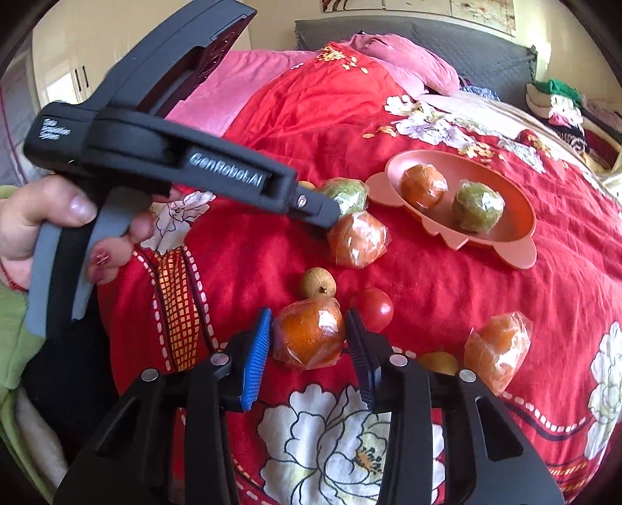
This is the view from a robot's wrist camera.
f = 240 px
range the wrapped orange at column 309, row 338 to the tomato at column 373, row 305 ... 4 centimetres
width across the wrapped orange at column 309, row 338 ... 3 centimetres
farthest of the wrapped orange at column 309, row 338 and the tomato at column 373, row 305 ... the tomato
